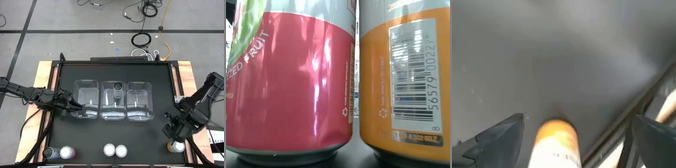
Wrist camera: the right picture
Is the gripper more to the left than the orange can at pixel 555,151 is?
No
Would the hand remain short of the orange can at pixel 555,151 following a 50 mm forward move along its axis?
Yes
